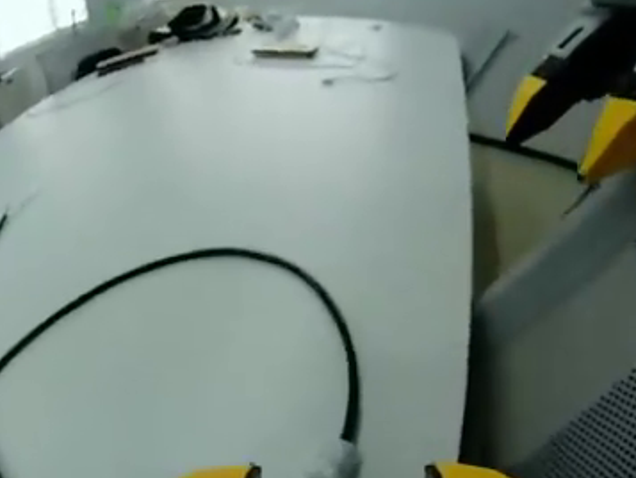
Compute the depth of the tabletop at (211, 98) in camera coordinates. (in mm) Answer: 649
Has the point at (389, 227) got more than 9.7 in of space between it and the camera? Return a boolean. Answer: true
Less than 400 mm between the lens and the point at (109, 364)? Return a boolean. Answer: true
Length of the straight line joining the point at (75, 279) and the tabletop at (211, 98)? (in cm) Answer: 45.5
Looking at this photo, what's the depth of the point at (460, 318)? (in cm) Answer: 26.4
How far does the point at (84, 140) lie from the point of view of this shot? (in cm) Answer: 56.4
